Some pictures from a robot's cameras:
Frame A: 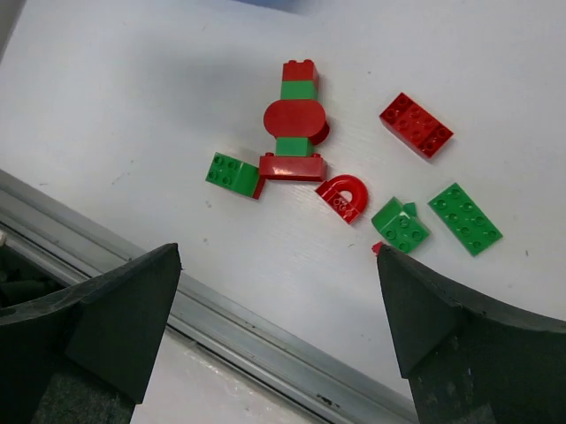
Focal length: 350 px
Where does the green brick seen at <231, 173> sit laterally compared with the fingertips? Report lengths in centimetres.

5.5 cm left.

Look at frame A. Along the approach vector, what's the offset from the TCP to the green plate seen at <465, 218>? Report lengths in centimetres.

11.7 cm forward.

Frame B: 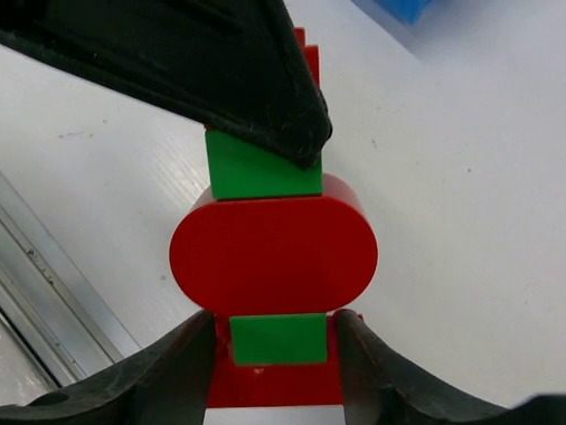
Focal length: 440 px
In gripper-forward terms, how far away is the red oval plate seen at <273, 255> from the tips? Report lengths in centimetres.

The red oval plate seen at <273, 255> is 0.8 cm ahead.

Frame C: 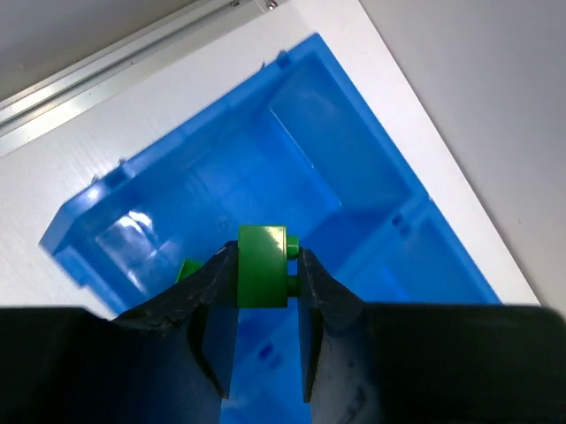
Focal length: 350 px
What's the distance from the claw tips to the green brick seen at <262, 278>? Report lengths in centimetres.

Approximately 1.7 cm.

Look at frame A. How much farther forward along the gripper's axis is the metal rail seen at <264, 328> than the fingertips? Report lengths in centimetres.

6.0 cm in the pointing direction.

